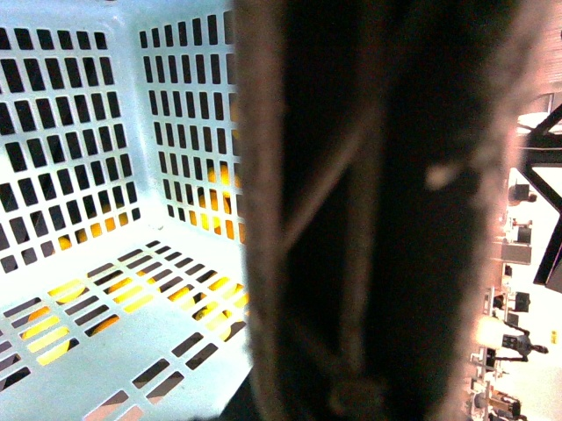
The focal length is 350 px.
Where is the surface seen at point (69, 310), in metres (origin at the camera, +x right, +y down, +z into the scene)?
(-0.161, 0.072, 0.266)

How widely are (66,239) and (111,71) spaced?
0.15 meters

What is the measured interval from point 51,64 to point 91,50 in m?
0.03

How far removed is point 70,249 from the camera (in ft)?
0.99

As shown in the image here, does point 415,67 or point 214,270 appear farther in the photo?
point 214,270

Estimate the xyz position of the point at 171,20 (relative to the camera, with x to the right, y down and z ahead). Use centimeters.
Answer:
(-8.1, -14.6, 26.0)

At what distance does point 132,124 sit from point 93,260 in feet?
0.42

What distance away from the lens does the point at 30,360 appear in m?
0.23

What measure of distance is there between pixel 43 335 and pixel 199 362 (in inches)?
4.02

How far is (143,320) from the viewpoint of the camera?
0.26 meters

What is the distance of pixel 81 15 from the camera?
0.26m

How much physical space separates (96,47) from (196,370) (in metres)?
0.26

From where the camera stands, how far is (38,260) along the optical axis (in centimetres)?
28.3

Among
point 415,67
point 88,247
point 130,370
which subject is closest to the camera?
point 415,67

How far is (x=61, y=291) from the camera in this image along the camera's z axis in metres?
0.28

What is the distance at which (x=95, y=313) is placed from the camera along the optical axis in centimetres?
26.4

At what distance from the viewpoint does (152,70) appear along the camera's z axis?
0.29 meters

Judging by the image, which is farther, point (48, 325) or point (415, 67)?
point (48, 325)

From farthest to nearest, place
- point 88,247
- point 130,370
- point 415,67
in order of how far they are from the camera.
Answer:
point 88,247 → point 130,370 → point 415,67

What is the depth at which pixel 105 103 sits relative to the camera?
294 mm

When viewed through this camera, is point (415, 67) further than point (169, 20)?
No

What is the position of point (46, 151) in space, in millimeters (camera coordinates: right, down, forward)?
(-161, -44, 239)

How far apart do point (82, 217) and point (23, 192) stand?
5.0cm
